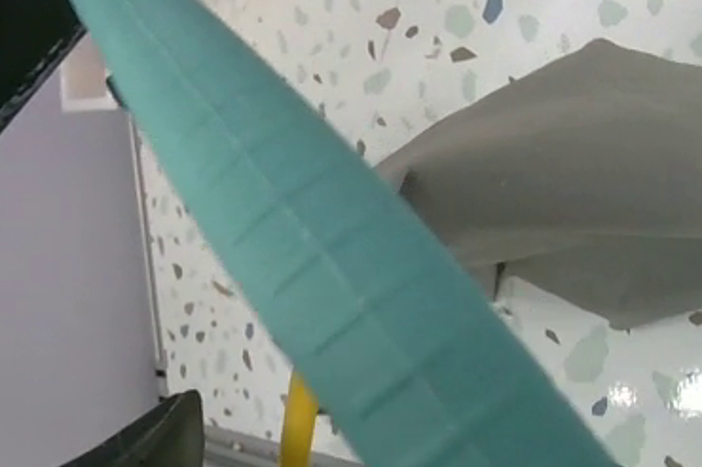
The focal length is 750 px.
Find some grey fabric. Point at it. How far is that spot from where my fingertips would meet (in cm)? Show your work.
Where the fingertips would meet: at (341, 413), depth ≈ 14.9 cm
Grey fabric: at (676, 198), depth ≈ 30.9 cm
Ahead = object depth − fingertip depth = 30.9 − 14.9 = 16.0 cm
Right of the fingertips ≈ 13.8 cm
Down from the fingertips ≈ -7.0 cm
Distance = √(ahead² + right² + down²) = √(16.0² + 13.8² + (-7.0)²) = 22.3 cm
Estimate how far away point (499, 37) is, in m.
0.38
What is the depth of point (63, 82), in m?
0.66
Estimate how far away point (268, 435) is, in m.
0.62
